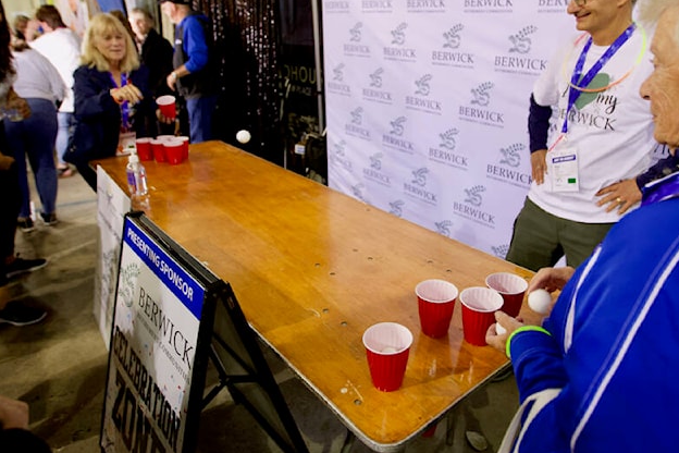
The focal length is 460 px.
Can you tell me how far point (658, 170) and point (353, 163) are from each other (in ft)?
9.41

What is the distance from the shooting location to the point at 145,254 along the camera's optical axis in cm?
147

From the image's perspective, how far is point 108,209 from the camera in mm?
2373

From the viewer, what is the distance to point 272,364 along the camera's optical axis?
2515 mm

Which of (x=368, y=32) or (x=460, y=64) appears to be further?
(x=368, y=32)

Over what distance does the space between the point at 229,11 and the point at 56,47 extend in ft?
6.53

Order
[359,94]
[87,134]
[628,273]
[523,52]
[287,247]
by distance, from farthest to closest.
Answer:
[359,94] → [87,134] → [523,52] → [287,247] → [628,273]

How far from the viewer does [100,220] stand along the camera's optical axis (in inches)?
99.8

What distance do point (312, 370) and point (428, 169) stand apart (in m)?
2.57

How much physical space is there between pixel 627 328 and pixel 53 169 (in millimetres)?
4649

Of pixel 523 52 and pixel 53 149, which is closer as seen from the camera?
pixel 523 52

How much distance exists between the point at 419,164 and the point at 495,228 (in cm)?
80

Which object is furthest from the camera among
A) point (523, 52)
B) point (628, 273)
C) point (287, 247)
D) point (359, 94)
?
point (359, 94)

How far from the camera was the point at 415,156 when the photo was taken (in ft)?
11.6

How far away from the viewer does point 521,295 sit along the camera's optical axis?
1.17 meters

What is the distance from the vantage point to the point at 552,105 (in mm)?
2003

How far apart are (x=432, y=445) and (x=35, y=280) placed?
9.65 feet

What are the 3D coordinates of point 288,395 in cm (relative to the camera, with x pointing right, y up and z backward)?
(-23, -79, -231)

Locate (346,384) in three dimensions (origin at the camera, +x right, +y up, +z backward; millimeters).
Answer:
(22, -351, -1074)

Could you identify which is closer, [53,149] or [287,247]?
[287,247]

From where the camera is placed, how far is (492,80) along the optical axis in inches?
110

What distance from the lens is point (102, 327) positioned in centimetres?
257

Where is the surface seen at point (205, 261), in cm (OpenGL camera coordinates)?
(-45, -11, -165)
